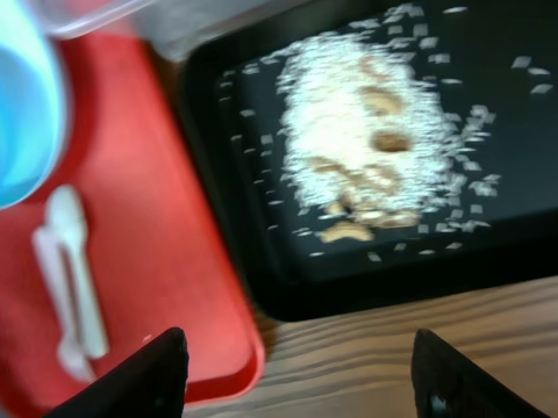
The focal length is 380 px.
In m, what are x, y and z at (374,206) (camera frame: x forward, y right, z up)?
(0.255, 0.066, 0.002)

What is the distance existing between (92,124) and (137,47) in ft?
0.239

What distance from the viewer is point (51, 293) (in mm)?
350

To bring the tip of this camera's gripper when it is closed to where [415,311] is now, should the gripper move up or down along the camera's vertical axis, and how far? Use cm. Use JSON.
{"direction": "down", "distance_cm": 4.2}

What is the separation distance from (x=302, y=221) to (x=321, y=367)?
0.126 meters

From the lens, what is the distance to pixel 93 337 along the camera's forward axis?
34.5 cm

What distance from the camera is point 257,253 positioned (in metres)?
0.275

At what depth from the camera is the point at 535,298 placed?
0.824 feet

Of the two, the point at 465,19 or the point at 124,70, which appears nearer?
the point at 465,19

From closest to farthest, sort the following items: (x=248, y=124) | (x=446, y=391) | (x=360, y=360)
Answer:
(x=446, y=391) → (x=248, y=124) → (x=360, y=360)

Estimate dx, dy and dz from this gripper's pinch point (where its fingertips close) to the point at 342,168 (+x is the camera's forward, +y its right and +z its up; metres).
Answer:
(0.156, 0.038, 0.061)

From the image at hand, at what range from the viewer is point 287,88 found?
0.251 m

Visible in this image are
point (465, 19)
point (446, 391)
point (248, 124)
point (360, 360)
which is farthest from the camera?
point (360, 360)

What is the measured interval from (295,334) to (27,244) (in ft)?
0.814

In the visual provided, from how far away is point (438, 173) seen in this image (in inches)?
9.49

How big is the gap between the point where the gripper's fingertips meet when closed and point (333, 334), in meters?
0.215

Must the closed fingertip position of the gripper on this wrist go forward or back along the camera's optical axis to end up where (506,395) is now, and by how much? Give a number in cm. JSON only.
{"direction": "back", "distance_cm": 3.5}

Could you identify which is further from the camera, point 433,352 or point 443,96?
point 443,96

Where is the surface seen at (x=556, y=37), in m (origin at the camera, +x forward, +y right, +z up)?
(0.207, 0.160, 0.099)

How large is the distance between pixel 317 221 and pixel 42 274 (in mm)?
256

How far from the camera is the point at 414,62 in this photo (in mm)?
228

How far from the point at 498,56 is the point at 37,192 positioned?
35.7cm

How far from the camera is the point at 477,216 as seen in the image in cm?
24.3

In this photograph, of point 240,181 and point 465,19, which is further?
point 240,181

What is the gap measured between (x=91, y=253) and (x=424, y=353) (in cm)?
31.0

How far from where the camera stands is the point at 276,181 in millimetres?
270

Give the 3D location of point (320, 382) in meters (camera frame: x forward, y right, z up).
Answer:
(0.311, 0.035, -0.144)
